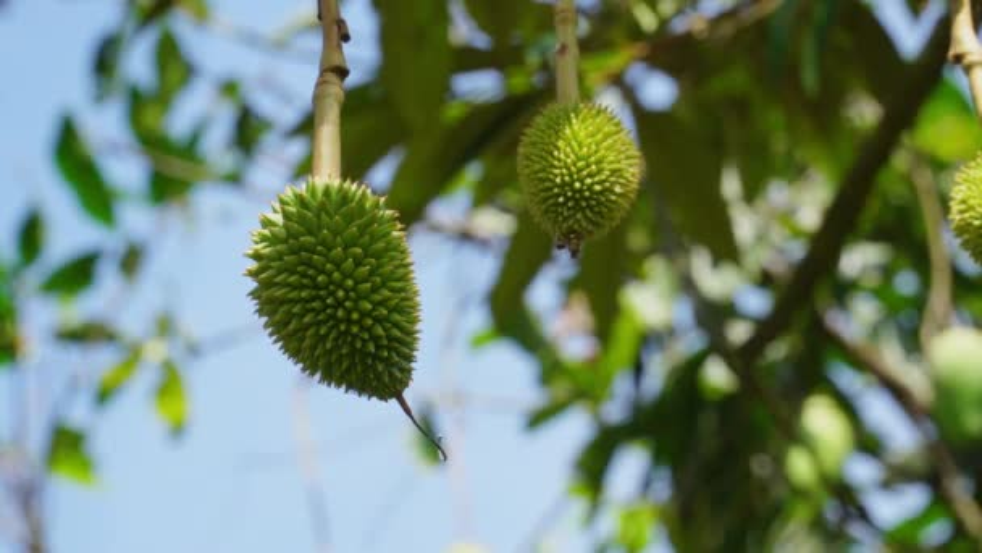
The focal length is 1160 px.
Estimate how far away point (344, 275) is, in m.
0.777
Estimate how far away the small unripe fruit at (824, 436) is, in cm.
181.2
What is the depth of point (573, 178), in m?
0.902
